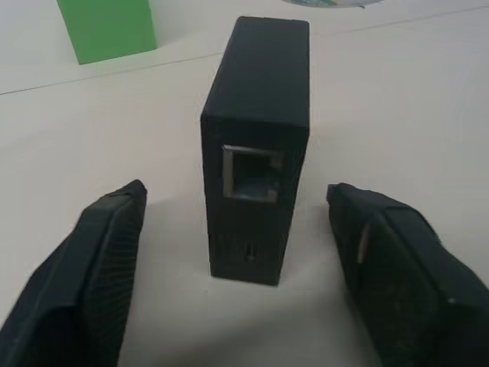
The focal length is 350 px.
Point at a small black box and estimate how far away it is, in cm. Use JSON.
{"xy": [256, 137], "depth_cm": 6.7}
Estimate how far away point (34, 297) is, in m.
0.062
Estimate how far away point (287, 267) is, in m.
0.099
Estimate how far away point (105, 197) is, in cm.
8.9
